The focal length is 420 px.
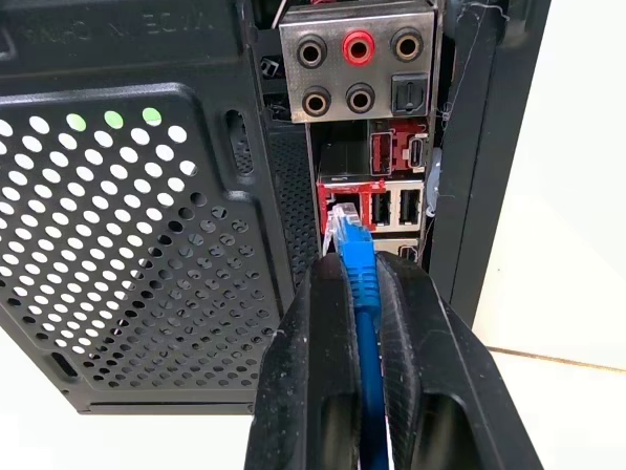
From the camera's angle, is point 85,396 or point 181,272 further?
point 85,396

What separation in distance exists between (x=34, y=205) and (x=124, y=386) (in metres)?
0.101

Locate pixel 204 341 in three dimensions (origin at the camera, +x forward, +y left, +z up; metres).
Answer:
(0.170, 0.044, -0.043)

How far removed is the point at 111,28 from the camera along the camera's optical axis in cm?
9.4

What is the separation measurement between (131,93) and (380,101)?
0.063m

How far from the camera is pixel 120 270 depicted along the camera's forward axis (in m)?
0.145

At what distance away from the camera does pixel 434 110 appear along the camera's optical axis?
10.7 centimetres

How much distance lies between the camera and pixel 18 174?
12.1 cm

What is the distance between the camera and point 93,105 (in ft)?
0.349

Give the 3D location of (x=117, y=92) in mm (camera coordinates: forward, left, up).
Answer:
(104, 50, 36)

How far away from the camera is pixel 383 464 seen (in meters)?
0.062

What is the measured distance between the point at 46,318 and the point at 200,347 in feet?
0.199

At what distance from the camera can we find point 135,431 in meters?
0.205

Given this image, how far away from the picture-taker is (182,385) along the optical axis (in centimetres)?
18.9

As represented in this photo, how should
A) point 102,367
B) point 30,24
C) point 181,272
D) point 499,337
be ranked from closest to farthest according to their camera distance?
point 30,24 < point 181,272 < point 102,367 < point 499,337

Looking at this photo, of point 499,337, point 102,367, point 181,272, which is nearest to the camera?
point 181,272

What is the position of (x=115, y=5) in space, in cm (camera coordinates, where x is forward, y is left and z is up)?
(9.1, 4.4, 5.1)

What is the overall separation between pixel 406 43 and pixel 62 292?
0.472 feet

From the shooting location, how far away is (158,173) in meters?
0.119

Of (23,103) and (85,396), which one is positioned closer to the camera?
(23,103)

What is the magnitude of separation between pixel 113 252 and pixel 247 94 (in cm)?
7.4

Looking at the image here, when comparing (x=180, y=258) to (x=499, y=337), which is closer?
(x=180, y=258)

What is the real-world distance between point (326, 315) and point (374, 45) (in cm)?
6.6
